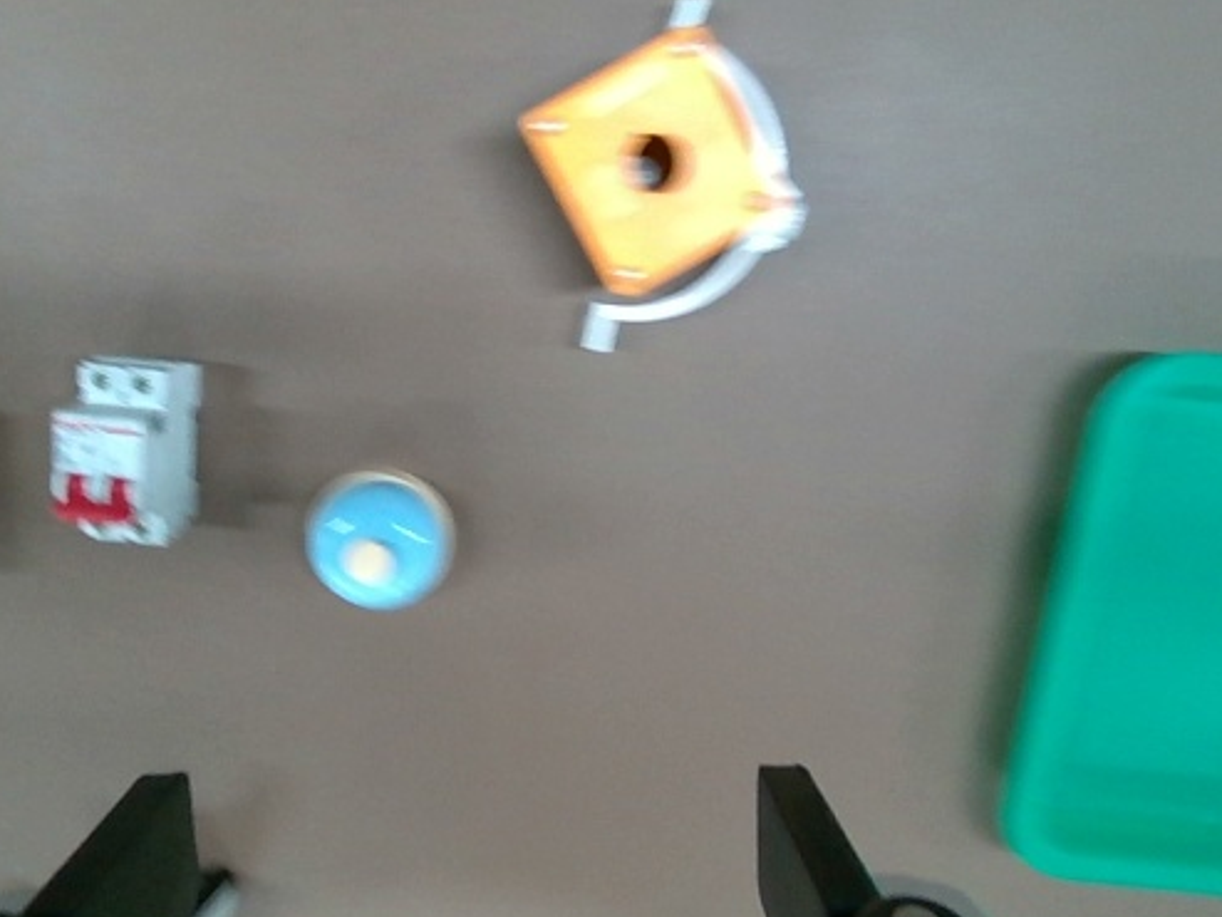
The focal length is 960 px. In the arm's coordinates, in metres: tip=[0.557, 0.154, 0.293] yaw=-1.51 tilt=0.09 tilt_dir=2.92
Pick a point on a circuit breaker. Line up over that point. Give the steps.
Circuit breaker: at (122, 484)
Spot straight below the gripper: (525, 439)
Offset right in the image ≈ -0.160 m
Offset up in the image ≈ -0.002 m
Image right, in the arm's axes = (cos(yaw), sin(yaw)) = (cos(-1.51), sin(-1.51)) = (0.061, -0.998)
Image up, in the arm's axes = (-sin(yaw), cos(yaw)) = (0.998, 0.061)
Move = offset right * image right + offset up * image up = -0.160 * (0.061, -0.998) + (-0.002) * (0.998, 0.061) = (-0.012, 0.160) m
Goal = tip + move = (0.557, 0.154) + (-0.012, 0.160) = (0.545, 0.314) m
Length of the move = sqrt((-0.012)^2 + 0.160^2) = 0.160 m
Already lined up (within 0.02 m)? 0.160 >= 0.02, so no
